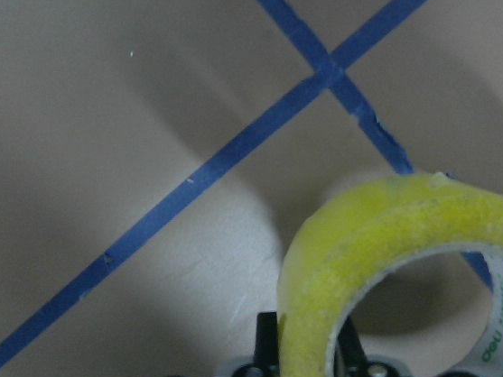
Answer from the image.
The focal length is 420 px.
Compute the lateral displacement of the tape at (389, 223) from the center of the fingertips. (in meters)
0.022m right.
